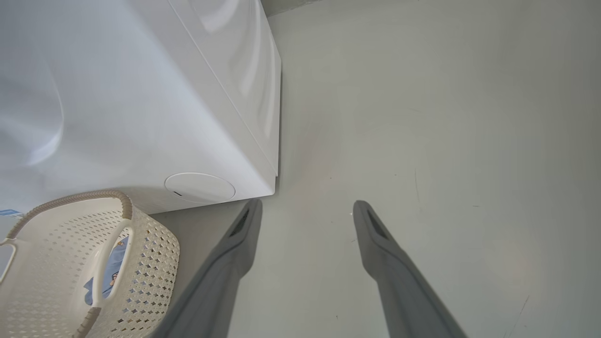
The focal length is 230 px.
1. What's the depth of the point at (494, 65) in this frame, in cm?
It's about 42.4 cm away.
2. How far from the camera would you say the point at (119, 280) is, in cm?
Its depth is about 25.1 cm.
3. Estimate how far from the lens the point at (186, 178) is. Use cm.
Estimated at 33.1 cm.
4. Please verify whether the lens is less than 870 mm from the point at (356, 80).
Yes.
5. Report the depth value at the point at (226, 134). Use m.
It's roughly 0.257 m from the lens.
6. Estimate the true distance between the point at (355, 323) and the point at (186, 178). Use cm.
Around 29.8 cm.
